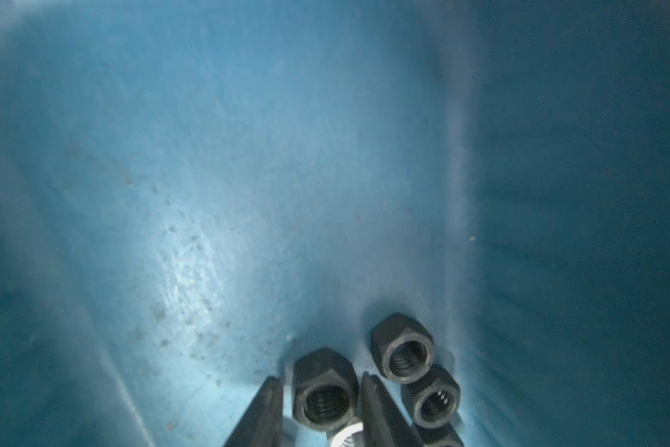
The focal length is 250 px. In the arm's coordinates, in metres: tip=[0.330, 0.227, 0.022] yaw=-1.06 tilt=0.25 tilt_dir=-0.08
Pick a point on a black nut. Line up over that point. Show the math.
Black nut: at (324, 391)
Going straight down, the gripper lands at: (325, 381)
Offset right in the image ≈ 0.000 m
Offset up in the image ≈ -0.004 m
Image right, in the arm's axes = (cos(yaw), sin(yaw)) = (cos(-1.06), sin(-1.06)) = (0.489, -0.872)
Image up, in the arm's axes = (-sin(yaw), cos(yaw)) = (0.872, 0.489)
Move = offset right * image right + offset up * image up = 0.000 * (0.489, -0.872) + (-0.004) * (0.872, 0.489) = (-0.003, -0.002) m
New position = tip + move = (0.330, 0.227) + (-0.003, -0.002) = (0.327, 0.225) m
Length of the move = sqrt((-0.003)^2 + (-0.002)^2) = 0.004 m
Already lined up (within 0.02 m)? 0.004 < 0.02, so yes
